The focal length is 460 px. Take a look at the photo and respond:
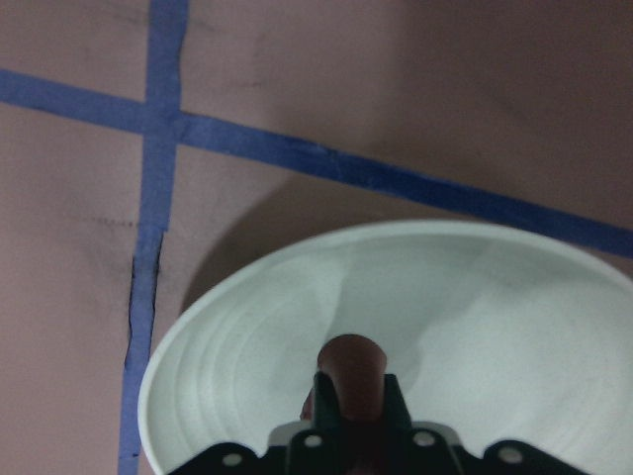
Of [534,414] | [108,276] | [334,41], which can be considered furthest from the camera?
[534,414]

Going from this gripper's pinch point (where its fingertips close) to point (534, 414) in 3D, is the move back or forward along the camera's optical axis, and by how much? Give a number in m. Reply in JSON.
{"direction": "forward", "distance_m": 0.034}

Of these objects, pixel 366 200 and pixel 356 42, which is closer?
pixel 356 42

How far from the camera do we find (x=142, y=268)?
0.535 feet

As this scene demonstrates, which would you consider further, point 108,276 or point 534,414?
point 534,414

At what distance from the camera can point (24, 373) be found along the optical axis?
7.64 inches

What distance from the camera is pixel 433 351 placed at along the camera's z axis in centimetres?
17.8

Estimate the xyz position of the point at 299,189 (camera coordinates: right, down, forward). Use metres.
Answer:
(-0.007, -0.015, 0.145)

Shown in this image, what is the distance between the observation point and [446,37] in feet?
0.398

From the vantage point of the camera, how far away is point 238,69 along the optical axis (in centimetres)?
12.7

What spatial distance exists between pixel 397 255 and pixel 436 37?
6.7cm

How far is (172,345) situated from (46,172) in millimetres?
68

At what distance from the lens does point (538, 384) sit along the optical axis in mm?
186

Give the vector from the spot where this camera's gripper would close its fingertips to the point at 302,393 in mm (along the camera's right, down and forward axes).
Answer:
(-20, 7, 32)

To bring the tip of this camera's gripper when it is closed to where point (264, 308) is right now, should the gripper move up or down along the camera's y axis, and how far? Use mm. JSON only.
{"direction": "up", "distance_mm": 32}

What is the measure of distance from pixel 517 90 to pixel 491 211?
0.126 ft

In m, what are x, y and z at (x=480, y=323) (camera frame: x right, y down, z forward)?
(0.059, 0.032, 0.170)

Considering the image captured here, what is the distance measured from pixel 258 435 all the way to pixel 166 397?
0.054 metres

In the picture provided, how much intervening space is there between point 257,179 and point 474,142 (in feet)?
0.219

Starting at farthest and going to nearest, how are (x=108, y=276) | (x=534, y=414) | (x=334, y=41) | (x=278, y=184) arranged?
1. (x=534, y=414)
2. (x=108, y=276)
3. (x=278, y=184)
4. (x=334, y=41)

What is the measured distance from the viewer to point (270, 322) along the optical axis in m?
0.171

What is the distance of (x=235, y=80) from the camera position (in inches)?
5.05

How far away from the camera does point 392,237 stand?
0.469 ft

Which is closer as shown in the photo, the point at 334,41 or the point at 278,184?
the point at 334,41

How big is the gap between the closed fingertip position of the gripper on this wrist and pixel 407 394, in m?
0.040

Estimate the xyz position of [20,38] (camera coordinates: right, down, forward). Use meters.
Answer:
(-0.082, -0.054, 0.123)

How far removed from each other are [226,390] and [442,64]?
0.147 m
